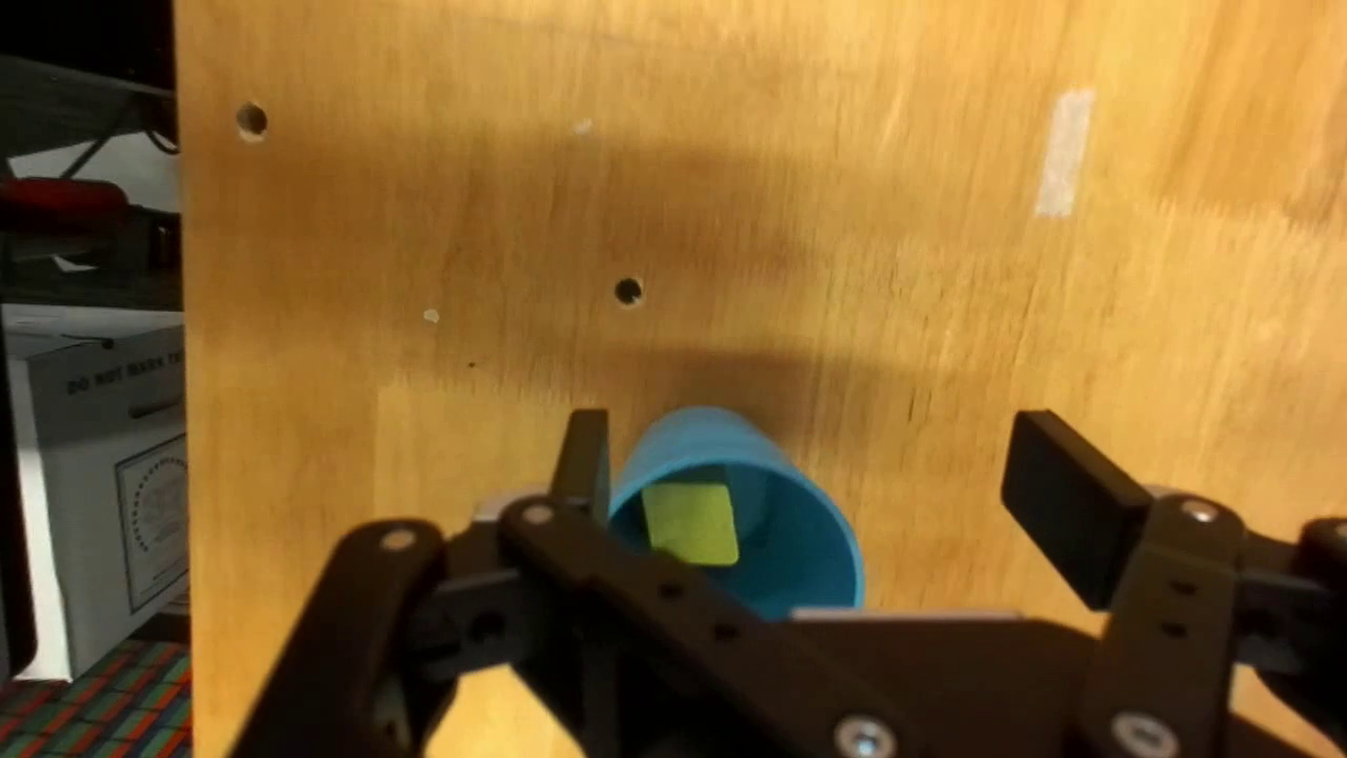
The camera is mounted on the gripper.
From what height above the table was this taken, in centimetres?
26.2 cm.
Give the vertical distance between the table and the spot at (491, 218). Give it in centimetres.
0.0 cm.
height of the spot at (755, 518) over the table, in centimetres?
2.4 cm.
